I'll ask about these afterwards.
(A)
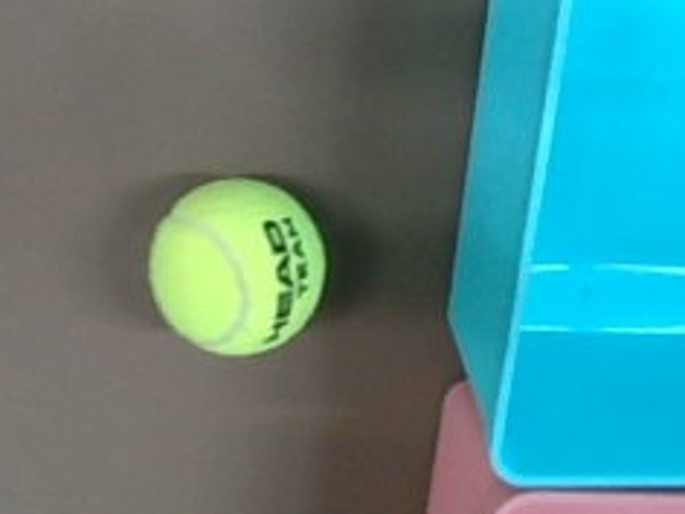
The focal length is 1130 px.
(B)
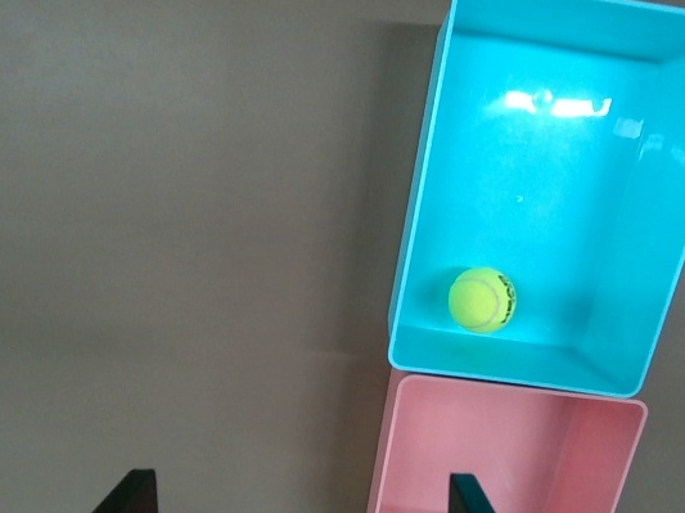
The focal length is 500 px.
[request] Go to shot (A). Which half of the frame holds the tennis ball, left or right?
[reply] left
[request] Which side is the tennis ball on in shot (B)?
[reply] right
